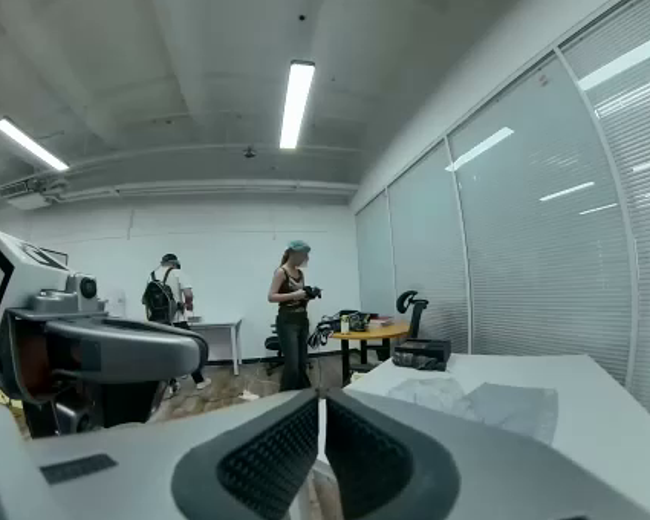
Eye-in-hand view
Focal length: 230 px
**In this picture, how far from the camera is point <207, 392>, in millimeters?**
Looks like 2138 millimeters.

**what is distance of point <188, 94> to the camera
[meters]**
It's 2.314 meters away.

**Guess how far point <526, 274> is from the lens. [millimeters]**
The depth is 1125 millimeters.

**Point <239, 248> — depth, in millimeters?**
I'd estimate 3297 millimeters.

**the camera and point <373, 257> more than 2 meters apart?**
Yes

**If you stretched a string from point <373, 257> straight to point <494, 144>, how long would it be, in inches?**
Straight line: 79.8 inches.

